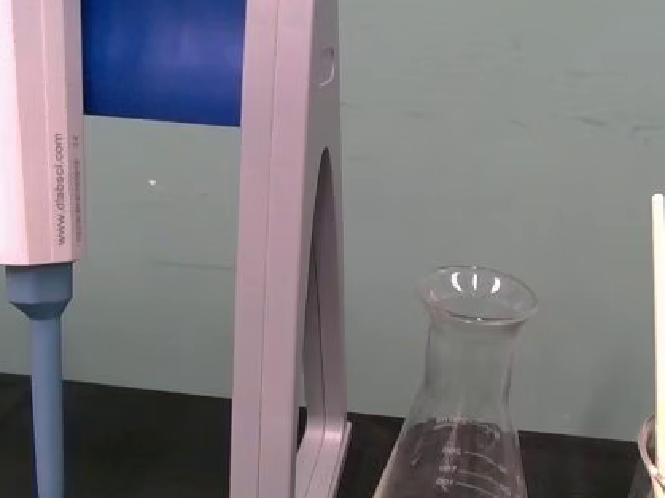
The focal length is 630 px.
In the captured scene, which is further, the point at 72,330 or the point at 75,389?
the point at 72,330

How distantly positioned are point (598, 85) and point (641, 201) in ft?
0.368

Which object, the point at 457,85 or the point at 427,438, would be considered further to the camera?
the point at 457,85

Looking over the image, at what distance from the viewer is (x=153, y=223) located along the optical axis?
26.62 inches

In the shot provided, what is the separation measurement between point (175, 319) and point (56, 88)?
1.790 ft

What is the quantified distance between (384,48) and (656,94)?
0.766ft

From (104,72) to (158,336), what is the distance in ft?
1.827

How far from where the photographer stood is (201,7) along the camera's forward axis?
20.3 centimetres

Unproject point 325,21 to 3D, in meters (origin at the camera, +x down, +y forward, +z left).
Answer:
(-0.074, 0.215, 0.002)

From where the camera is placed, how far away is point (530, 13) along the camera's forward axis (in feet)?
1.686

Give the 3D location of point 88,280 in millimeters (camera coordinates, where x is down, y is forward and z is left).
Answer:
(37, 720, 266)

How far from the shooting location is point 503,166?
560 millimetres

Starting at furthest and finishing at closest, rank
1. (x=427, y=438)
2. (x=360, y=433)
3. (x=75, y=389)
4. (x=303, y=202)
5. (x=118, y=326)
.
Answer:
(x=118, y=326)
(x=75, y=389)
(x=360, y=433)
(x=427, y=438)
(x=303, y=202)

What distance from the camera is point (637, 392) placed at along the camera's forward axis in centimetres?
60.6

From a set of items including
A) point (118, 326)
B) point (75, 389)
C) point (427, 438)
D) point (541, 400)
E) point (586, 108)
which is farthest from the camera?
point (118, 326)

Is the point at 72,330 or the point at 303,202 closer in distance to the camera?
the point at 303,202

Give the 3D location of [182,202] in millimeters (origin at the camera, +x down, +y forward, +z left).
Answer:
(-45, 660, 150)

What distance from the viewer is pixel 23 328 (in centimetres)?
76.6

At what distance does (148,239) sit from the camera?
2.247ft

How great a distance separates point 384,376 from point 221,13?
0.506 meters

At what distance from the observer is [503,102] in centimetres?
54.2

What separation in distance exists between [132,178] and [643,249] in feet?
1.652

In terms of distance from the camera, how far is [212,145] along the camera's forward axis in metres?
0.629
